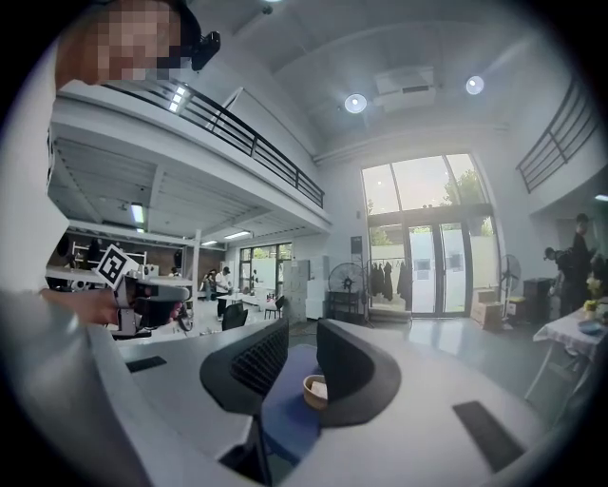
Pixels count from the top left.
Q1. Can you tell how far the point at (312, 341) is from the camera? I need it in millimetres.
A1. 4028 mm from the camera.

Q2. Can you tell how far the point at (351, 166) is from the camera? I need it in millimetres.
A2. 7246 mm from the camera.

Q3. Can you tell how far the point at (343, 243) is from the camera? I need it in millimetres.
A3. 6923 mm from the camera.

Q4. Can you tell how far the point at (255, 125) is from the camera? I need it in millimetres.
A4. 4343 mm from the camera.

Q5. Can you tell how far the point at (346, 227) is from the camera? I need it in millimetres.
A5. 6962 mm from the camera.

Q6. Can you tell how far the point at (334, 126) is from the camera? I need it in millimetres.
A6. 6740 mm from the camera.

